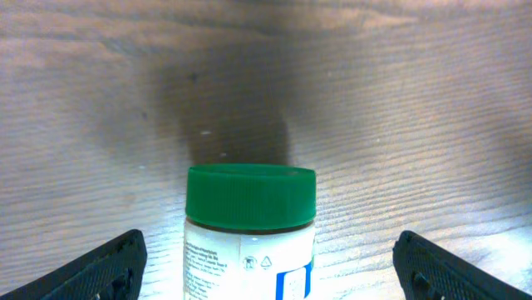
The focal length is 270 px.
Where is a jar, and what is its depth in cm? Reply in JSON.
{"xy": [248, 252], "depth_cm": 10.6}
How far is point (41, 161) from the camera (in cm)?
15.5
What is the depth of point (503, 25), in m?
0.198
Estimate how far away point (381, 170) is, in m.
0.187
